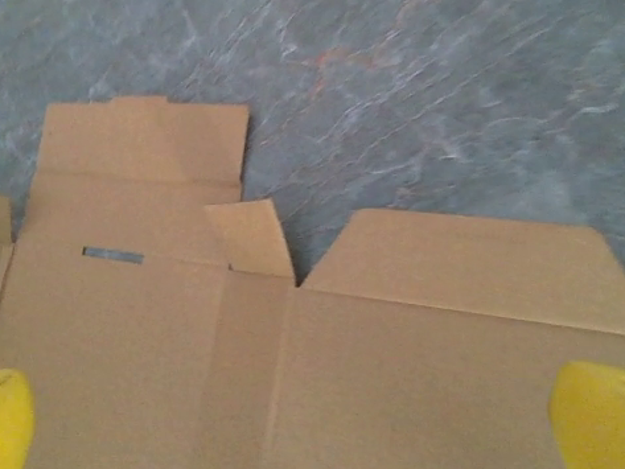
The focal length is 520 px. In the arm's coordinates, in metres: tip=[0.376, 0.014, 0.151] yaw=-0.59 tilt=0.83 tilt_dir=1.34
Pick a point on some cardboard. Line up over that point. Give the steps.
Cardboard: at (204, 383)
Going straight down, the gripper lands at: (404, 371)
Error right in the picture ≈ -0.092 m
Error up in the picture ≈ -0.006 m
Picture right, in the arm's axes = (cos(yaw), sin(yaw)) = (cos(-0.59), sin(-0.59)) = (0.831, -0.556)
Picture up, in the arm's axes = (-sin(yaw), cos(yaw)) = (0.556, 0.831)
Move = error right · picture right + error up · picture up = -0.092 · (0.831, -0.556) + (-0.006) · (0.556, 0.831) = (-0.080, 0.046) m
Target = tip + move = (0.376, 0.014) + (-0.080, 0.046) = (0.296, 0.060) m
Distance to move = √((-0.080)² + 0.046²) = 0.092 m
Lined up already (within 0.02 m)? 0.092 ≥ 0.02, so no
